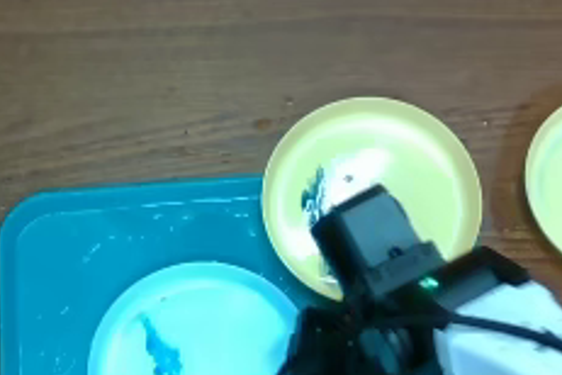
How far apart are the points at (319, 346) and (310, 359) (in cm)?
1.2
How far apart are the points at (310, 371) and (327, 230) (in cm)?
11.6
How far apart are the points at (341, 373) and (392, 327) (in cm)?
14.1
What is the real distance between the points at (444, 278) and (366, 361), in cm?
11.8
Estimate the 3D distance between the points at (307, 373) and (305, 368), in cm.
0.4
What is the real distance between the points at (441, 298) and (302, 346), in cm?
17.9
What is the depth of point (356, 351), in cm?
75.0
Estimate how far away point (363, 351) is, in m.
0.75
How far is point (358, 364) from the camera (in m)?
0.75
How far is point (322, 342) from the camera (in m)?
0.80
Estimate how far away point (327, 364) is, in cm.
79.1
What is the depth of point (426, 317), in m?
0.61
